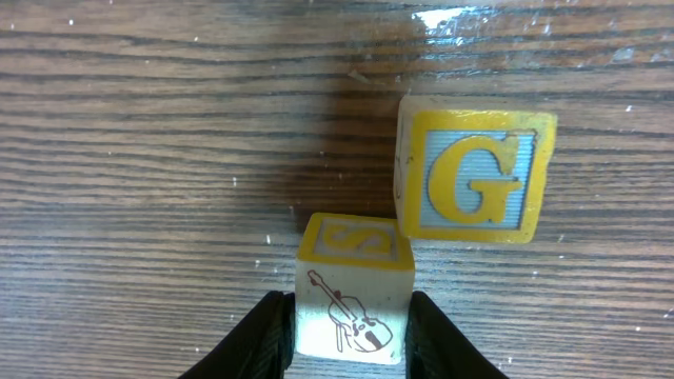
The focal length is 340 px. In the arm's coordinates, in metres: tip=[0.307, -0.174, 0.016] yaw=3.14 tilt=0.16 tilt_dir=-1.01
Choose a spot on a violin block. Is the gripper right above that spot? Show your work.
Violin block: pixel (354, 277)
Spot straight below the gripper: (335, 311)
Error right in the picture ≈ 0.005 m
Error up in the picture ≈ 0.015 m
Picture right, in the arm's axes = (cos(yaw), sin(yaw)) = (cos(3.14), sin(3.14)) = (-1.000, 0.002)
Picture up, in the arm's axes = (-sin(yaw), cos(yaw)) = (-0.002, -1.000)
Move = error right × picture right + error up × picture up = 0.005 × (-1.000, 0.002) + 0.015 × (-0.002, -1.000) = (-0.005, -0.015) m
New position = tip + move = (0.307, -0.174) + (-0.005, -0.015) = (0.302, -0.189) m
Length of the move = √((-0.005)² + (-0.015)²) = 0.016 m
Lined up (within 0.02 m)? 0.016 < 0.02, so yes
